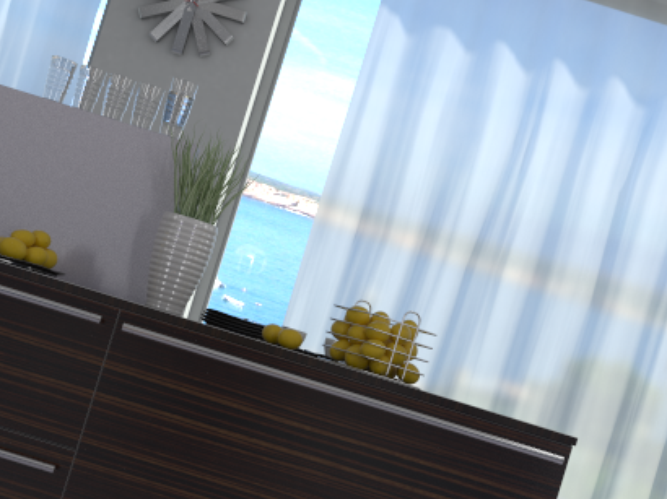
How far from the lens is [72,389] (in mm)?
3288

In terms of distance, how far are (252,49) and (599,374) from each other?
222cm

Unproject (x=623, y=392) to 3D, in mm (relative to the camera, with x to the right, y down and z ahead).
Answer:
(1354, 668, 6695)

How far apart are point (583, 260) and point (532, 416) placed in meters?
0.77

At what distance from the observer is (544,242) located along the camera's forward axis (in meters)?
6.74

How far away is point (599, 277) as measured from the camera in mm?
6733

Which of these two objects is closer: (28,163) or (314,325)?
(28,163)

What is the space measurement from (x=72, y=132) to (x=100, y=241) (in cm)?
30

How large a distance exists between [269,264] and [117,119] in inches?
123

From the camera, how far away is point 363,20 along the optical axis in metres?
7.05

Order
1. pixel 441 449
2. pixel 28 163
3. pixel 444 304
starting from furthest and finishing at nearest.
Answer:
pixel 444 304 → pixel 28 163 → pixel 441 449

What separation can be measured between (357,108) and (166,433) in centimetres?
374

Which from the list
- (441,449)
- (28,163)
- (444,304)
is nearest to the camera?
(441,449)

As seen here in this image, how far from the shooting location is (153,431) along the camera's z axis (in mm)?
3284

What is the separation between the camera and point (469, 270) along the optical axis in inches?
265

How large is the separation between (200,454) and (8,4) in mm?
4037

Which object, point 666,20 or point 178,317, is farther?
point 666,20

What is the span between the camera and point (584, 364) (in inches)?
266

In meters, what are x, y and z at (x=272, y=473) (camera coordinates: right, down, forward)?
(-0.14, 0.51, 3.28)

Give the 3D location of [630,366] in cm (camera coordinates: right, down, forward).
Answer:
(139, 55, 670)

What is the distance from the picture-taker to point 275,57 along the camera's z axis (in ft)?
23.0

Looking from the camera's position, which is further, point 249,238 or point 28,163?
point 249,238

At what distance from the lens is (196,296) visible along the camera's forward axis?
6.90 m
